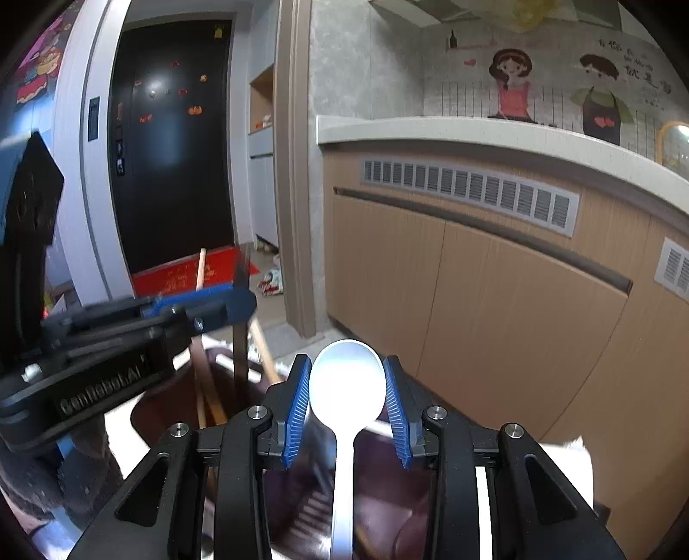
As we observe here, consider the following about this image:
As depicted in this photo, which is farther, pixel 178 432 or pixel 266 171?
pixel 266 171

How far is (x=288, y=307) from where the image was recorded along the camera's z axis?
1.159 meters

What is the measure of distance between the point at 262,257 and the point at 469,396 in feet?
5.704

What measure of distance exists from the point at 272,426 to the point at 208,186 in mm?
2293

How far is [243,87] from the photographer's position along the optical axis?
5.018ft

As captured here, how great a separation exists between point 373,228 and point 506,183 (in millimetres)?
424

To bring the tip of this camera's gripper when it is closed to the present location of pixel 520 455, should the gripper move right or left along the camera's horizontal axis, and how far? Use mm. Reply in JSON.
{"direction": "right", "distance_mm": 48}

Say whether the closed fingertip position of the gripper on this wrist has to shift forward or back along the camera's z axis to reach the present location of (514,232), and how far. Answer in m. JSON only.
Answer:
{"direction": "forward", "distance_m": 0.311}

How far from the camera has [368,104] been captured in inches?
33.73

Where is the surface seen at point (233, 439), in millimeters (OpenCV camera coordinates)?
(-33, 43, 65)

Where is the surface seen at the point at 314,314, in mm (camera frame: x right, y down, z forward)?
(-135, 95, 1118)

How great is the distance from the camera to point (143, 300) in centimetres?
12.7

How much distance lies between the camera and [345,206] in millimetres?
841

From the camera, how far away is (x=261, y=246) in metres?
2.118

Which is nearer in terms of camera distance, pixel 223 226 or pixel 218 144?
pixel 218 144

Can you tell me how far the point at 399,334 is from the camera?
82.2 centimetres

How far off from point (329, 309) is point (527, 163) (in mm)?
931

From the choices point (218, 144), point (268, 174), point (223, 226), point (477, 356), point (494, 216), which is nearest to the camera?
point (494, 216)

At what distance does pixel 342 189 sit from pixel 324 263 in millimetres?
319

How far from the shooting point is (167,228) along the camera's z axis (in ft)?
5.891

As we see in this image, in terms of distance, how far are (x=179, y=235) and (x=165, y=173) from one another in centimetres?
55.3

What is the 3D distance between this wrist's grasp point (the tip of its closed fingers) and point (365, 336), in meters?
0.869

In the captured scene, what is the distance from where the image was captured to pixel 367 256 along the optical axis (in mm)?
831

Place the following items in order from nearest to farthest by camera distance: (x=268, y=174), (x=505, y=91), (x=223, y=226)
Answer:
(x=505, y=91) < (x=268, y=174) < (x=223, y=226)

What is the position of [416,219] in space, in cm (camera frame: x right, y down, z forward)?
(17.6, -18.3, 63.3)

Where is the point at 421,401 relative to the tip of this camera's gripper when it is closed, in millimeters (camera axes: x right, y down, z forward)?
(26, 2, -43)
